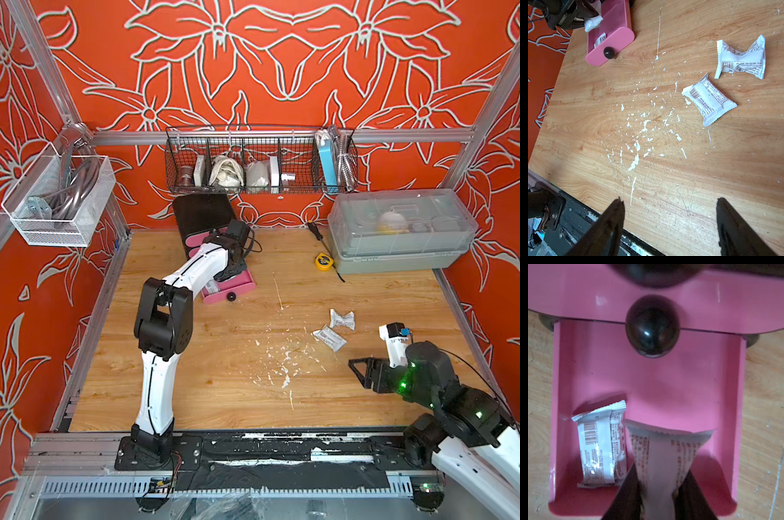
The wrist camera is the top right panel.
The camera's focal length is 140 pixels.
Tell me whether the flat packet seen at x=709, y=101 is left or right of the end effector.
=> Right.
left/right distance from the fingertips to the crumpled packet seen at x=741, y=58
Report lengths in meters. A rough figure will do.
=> Right: 0.10 m.
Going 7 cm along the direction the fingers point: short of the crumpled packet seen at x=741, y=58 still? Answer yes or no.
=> Yes.
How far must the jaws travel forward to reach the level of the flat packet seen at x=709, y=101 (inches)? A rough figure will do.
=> 6 in.
